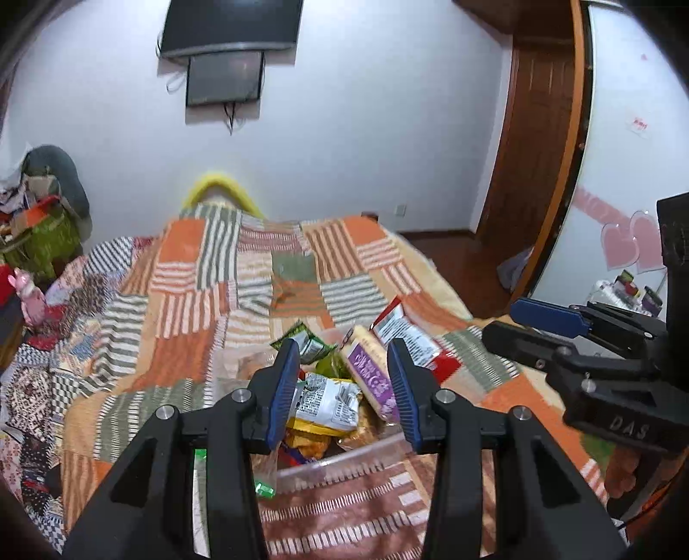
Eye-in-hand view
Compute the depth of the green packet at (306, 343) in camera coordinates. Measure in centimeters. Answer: Its depth is about 26.8 centimetres.
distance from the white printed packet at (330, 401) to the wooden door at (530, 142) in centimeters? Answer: Approximately 224.1 centimetres.
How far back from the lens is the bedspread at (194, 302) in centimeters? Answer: Its depth is about 49.7 centimetres.
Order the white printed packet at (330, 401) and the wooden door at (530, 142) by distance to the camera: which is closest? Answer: The white printed packet is nearer the lens.
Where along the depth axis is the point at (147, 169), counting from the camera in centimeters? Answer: Maybe 106.2 centimetres.
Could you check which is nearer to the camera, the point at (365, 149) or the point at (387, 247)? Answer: The point at (387, 247) is in front.
